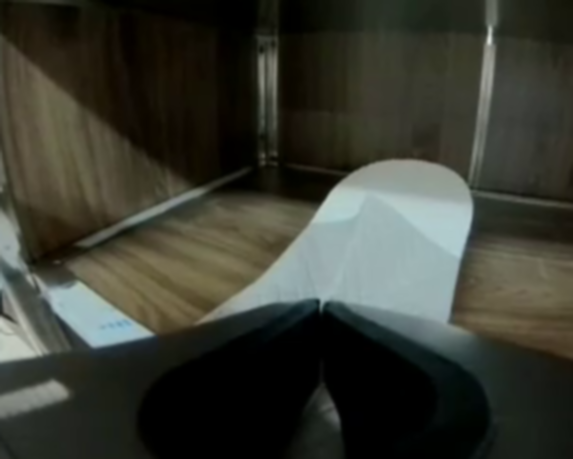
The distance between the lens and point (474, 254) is 0.231 metres.
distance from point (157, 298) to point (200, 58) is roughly 0.310 metres
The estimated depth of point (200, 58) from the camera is 0.342 metres.
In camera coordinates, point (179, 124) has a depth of 0.346 metres.
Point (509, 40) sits 0.262 metres from the camera.
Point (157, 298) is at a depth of 0.204 metres.
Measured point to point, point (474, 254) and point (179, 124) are 0.364 metres apart.
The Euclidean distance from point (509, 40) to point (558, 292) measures 0.333 metres.
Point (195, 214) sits 0.329 metres from the camera.
